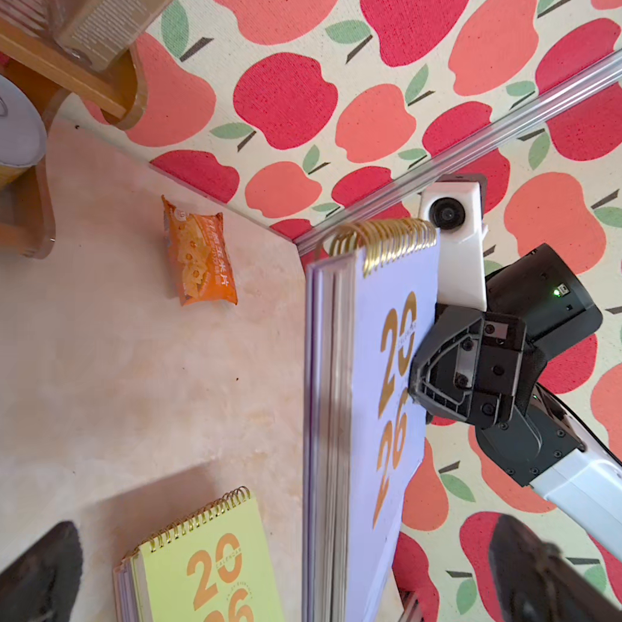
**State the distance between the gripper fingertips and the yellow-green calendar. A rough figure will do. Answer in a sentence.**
I'd put it at 0.29m.

